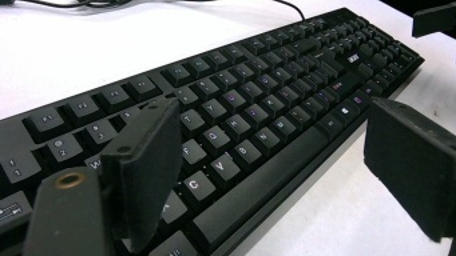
Teleop here, how wide is the space bar so I can set the jaws?
=> 16 millimetres wide.
Tell me which of the keyboard and the space bar is more distant from the lens.
=> That's the keyboard.
